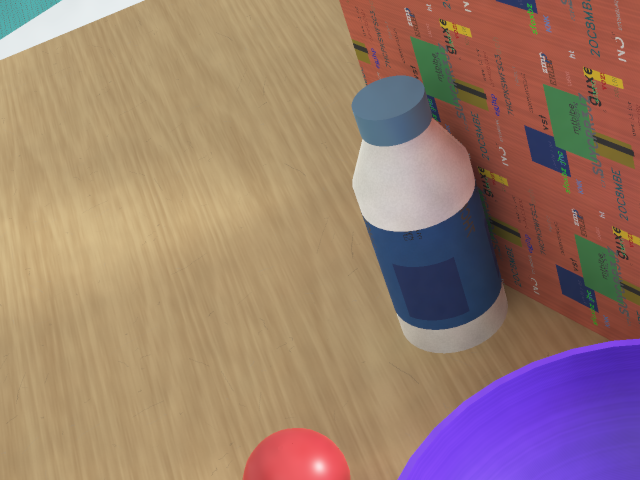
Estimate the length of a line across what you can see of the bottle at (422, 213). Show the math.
True size ≈ 4.9 cm
Opposite edges: (368, 232), (479, 195)
Apparent size = sqrt((479 - 368)^2 + (232 - 195)^2) = 117 px
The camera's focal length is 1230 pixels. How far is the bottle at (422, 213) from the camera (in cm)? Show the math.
Depth = focal length * true size / apparent size = 1230 * 4.9 / 117 = 51.5 cm
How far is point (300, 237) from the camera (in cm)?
64.1
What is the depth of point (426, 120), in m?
0.489
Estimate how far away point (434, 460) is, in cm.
44.5
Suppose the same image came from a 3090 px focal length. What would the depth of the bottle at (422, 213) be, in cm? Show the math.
Depth = focal length * true size / apparent size = 3090 * 4.9 / 117 = 129.4 cm
